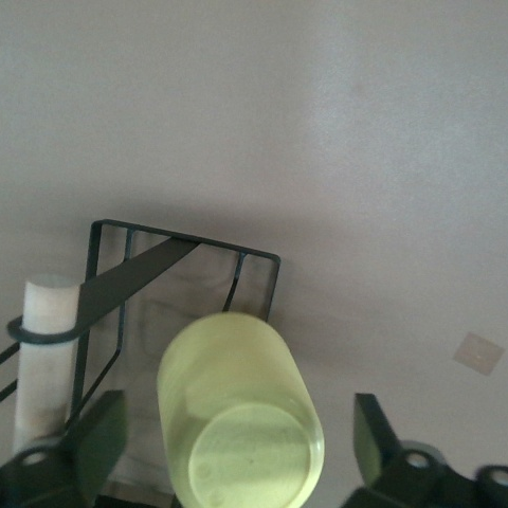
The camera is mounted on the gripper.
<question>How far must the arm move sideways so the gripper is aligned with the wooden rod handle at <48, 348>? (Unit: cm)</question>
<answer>Best guess: 5.0cm left.</answer>
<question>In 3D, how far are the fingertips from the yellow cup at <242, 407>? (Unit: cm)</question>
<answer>Distance is 1.5cm.</answer>
